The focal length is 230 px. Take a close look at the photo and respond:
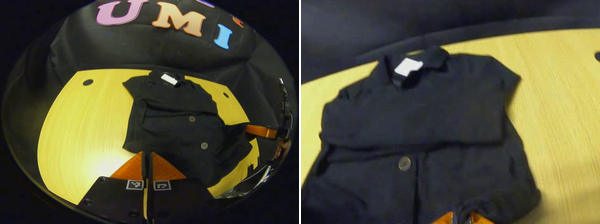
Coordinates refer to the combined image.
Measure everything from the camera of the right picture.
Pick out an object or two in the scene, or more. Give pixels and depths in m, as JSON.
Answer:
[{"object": "garment", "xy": [424, 157], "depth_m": 0.315}]

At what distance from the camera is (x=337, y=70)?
2.665 ft

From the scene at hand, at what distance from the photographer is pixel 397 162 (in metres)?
0.320

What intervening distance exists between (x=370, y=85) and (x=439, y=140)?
0.290 meters

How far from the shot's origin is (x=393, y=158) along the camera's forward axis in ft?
1.070

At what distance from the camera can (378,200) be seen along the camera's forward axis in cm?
27.8

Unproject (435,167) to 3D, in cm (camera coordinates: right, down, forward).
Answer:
(-2.1, 8.5, 30.3)

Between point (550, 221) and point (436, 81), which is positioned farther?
point (436, 81)

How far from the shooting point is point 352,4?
0.606 m

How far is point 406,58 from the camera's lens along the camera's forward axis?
542 millimetres

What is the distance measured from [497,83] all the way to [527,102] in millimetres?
61

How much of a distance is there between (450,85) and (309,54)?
0.676 meters

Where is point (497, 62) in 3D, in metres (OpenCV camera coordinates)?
(0.094, -0.114, 0.436)

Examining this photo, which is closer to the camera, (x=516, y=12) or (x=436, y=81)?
(x=436, y=81)

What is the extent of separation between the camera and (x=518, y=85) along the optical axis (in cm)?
39.1

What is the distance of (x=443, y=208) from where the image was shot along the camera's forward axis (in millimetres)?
252

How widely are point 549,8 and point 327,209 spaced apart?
819 mm

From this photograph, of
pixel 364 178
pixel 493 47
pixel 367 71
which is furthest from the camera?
pixel 367 71
